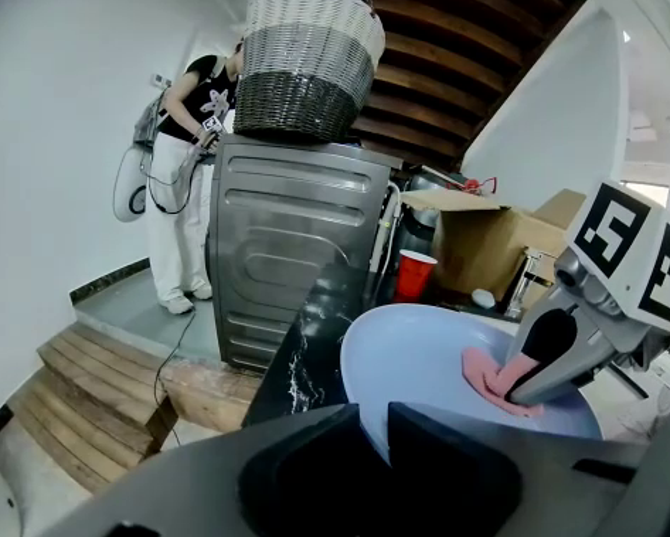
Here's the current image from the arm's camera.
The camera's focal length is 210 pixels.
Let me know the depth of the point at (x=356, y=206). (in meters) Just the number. 0.591
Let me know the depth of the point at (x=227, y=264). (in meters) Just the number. 0.672
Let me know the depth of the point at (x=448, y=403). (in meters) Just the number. 0.130
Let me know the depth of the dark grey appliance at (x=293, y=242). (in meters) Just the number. 0.634
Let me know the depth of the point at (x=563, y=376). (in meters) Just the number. 0.089
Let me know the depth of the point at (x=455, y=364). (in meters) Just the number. 0.184
